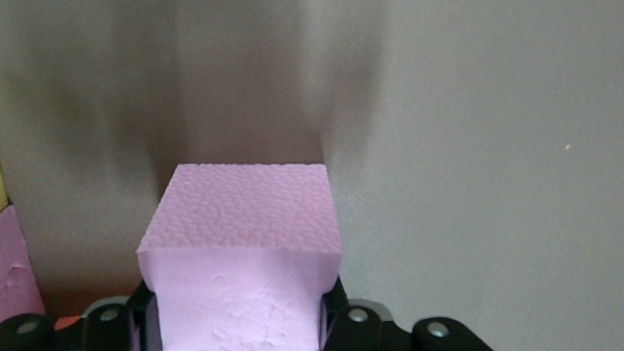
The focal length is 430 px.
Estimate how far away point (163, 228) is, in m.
0.129
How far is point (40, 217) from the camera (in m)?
0.183
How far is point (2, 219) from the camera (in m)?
0.173
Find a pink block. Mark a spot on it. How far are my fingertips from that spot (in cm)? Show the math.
Where the fingertips would meet: pixel (245, 292), depth ~ 16.4 cm
Pink block: pixel (240, 252), depth ~ 12.1 cm
Ahead = object depth - fingertip depth = 12.1 - 16.4 = -4.3 cm
Right of the fingertips ~ 0.1 cm
Down from the fingertips ~ -2.8 cm
Distance = sqrt(ahead**2 + right**2 + down**2) = sqrt((-4.3)**2 + 0.1**2 + (-2.8)**2) = 5.1 cm
